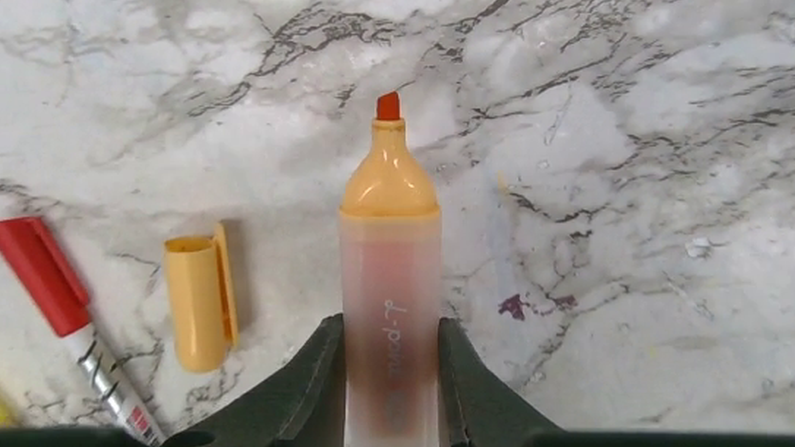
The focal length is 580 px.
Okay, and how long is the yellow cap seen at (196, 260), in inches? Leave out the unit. 1.6
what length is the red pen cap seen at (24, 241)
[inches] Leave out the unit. 1.6
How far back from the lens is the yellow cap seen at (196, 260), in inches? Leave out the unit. 6.6
